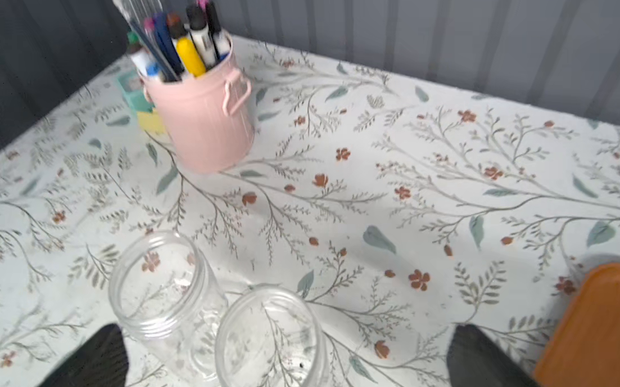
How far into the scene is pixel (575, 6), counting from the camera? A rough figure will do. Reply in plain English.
The depth is 13 inches.
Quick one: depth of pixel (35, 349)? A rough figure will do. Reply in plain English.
It's about 13 inches away.
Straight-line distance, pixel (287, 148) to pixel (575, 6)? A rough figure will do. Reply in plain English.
approx 12 inches
